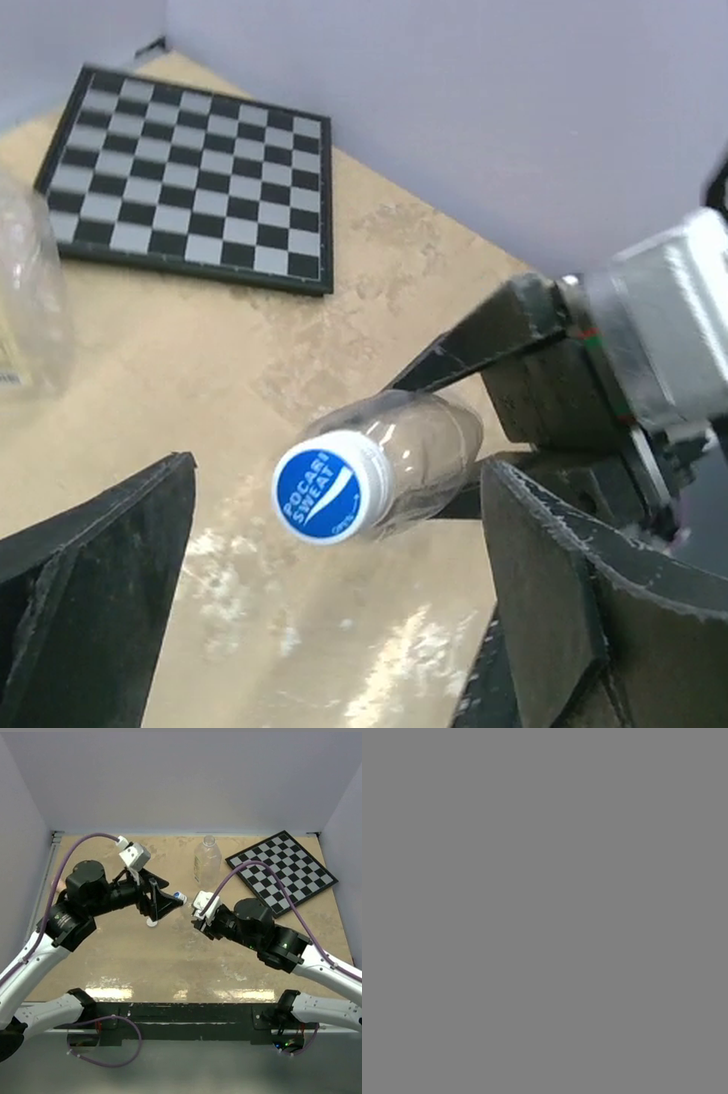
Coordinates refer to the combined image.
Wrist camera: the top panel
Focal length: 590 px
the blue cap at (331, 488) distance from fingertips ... 0.6 in
